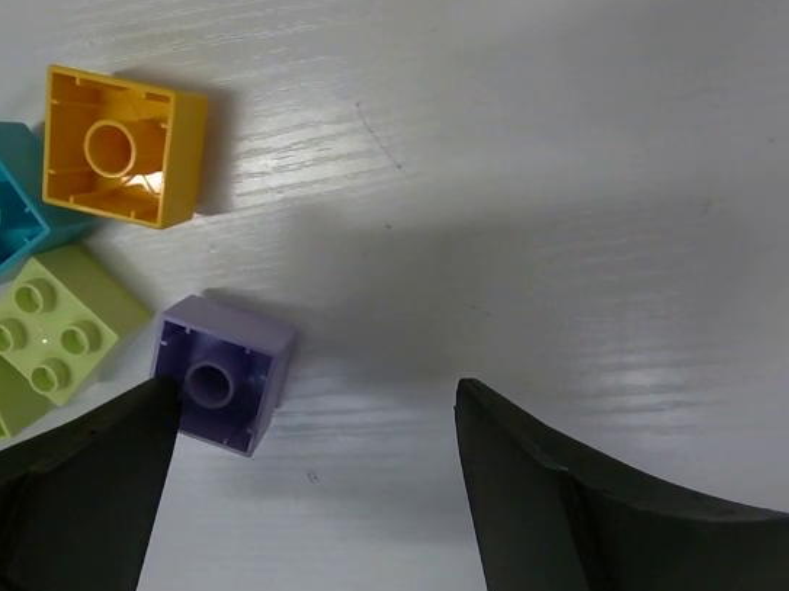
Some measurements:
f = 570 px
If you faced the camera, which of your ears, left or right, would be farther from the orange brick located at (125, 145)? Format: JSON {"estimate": "left"}
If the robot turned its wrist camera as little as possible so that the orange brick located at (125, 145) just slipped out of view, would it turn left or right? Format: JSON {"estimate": "right"}
